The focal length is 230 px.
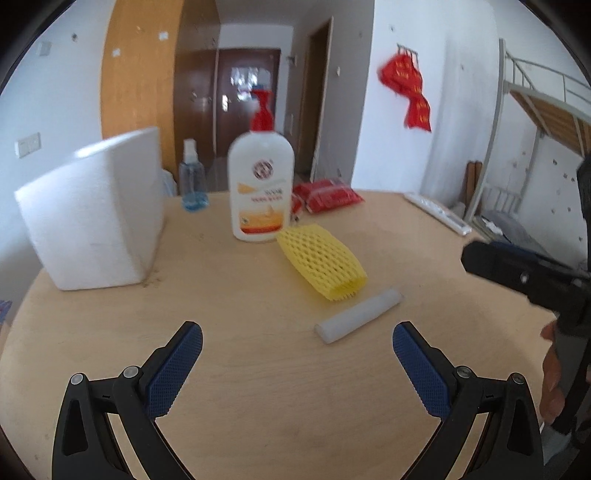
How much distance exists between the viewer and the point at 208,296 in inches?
8.88

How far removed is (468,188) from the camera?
1.807m

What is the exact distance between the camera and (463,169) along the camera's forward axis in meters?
1.724

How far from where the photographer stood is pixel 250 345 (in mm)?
185

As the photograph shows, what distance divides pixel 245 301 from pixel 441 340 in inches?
8.43

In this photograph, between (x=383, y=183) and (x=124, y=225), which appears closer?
(x=124, y=225)

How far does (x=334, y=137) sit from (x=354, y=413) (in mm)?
2026

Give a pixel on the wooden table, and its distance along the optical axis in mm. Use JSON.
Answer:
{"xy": [240, 369], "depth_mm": 166}

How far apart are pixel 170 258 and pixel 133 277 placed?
62mm

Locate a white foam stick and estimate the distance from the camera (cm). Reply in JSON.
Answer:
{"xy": [358, 316], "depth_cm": 21.1}

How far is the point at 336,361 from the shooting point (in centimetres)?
17.9

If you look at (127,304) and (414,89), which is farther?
(414,89)

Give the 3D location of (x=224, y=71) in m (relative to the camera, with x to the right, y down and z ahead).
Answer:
(-1.166, -3.008, 2.617)

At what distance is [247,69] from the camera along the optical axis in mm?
2696

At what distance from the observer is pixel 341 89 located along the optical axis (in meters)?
1.486

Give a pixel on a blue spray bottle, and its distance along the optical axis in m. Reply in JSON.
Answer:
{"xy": [192, 177], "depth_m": 0.341}

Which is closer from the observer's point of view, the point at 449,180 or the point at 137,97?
the point at 137,97

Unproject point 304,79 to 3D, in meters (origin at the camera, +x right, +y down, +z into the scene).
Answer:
(0.096, -2.226, 2.204)

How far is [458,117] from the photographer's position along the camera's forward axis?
1.358 m

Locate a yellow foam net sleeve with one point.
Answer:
[321,263]

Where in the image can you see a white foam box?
[92, 214]

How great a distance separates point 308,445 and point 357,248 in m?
0.257
